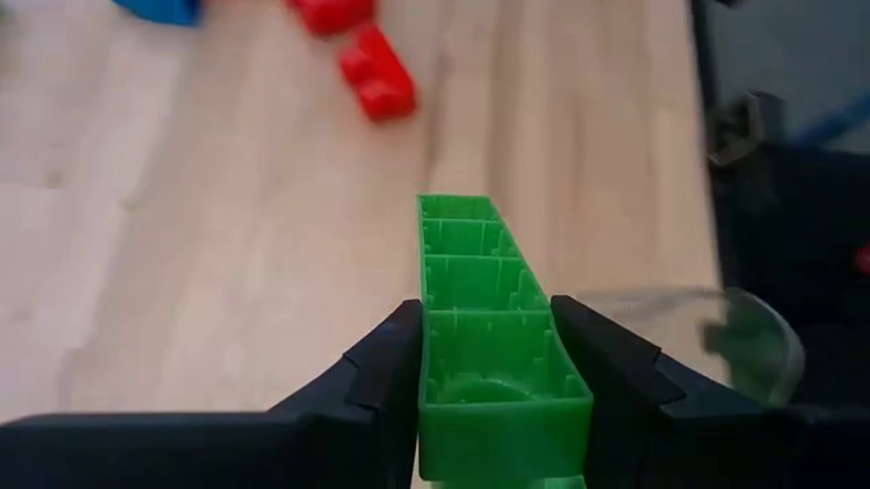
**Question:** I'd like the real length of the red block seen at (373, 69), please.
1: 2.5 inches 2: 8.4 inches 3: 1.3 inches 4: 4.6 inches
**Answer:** 1

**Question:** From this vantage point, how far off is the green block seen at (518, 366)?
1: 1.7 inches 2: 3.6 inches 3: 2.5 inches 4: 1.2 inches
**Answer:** 2

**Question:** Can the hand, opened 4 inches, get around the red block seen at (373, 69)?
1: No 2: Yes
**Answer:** 2

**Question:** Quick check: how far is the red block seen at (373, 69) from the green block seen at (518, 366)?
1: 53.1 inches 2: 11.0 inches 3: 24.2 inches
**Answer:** 2

